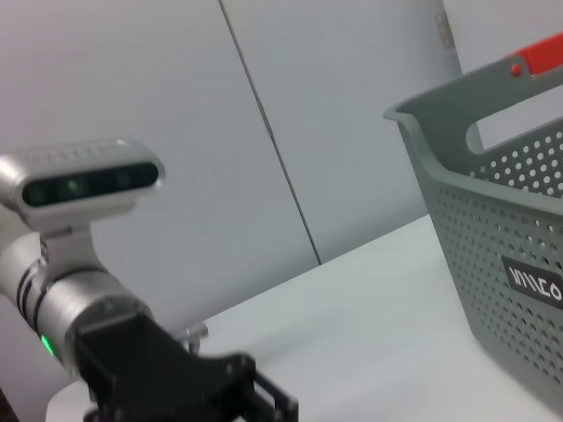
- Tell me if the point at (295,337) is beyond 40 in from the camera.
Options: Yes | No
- No
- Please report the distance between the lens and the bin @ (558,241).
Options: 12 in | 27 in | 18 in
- 12 in
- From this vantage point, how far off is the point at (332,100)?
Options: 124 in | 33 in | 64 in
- 33 in
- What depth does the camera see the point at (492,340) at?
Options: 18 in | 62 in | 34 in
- 18 in
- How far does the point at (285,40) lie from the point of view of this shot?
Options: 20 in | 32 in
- 32 in
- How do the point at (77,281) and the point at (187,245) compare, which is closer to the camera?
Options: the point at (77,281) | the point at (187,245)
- the point at (77,281)
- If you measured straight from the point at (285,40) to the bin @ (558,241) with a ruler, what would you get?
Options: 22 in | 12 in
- 22 in
